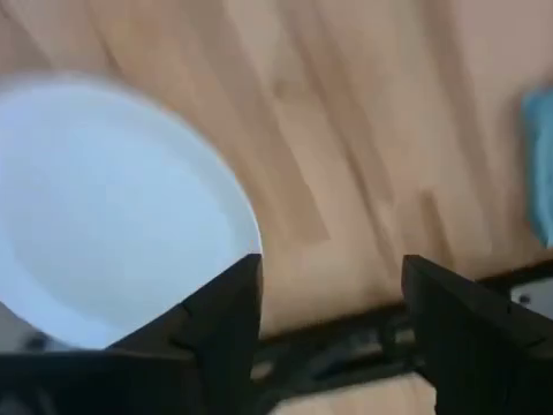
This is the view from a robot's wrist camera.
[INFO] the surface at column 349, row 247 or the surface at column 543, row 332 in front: surface at column 543, row 332
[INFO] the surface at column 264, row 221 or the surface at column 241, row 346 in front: surface at column 241, row 346
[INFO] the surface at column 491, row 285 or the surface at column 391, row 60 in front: surface at column 391, row 60
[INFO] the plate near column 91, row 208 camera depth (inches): 13
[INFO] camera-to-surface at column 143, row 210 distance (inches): 13
